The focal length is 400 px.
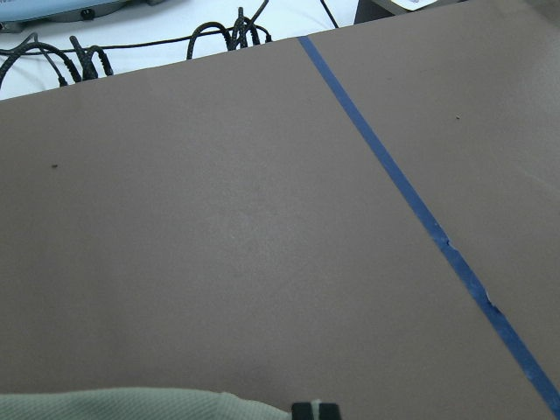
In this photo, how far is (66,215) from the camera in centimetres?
24.9

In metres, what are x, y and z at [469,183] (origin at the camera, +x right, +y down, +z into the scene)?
(0.131, -0.018, 0.280)

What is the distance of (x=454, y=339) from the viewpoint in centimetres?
21.9

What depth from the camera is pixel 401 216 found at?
26.2 centimetres

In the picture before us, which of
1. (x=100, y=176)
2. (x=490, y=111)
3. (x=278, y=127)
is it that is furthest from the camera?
(x=490, y=111)

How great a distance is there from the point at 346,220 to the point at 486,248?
0.089 meters

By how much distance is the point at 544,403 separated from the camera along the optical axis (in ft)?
0.666

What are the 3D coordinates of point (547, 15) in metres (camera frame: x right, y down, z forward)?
(0.270, -0.196, 0.408)

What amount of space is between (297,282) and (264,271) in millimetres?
20

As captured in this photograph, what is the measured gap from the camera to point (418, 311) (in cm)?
22.7

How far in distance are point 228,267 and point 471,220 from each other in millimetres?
159

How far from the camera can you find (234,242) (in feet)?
0.801

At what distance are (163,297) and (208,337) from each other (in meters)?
0.034

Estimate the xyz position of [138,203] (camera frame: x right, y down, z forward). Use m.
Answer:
(-0.090, -0.003, 0.257)

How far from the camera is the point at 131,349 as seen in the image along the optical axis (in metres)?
0.206

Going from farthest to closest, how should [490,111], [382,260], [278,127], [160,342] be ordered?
[490,111], [278,127], [382,260], [160,342]

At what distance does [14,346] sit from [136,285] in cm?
6.5

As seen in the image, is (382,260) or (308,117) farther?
(308,117)

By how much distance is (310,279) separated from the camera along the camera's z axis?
23.4cm

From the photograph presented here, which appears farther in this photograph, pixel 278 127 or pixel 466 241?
pixel 278 127

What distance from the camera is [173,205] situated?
0.844 ft

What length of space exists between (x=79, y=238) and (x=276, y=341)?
0.432 ft

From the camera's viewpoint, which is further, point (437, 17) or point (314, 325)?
point (437, 17)
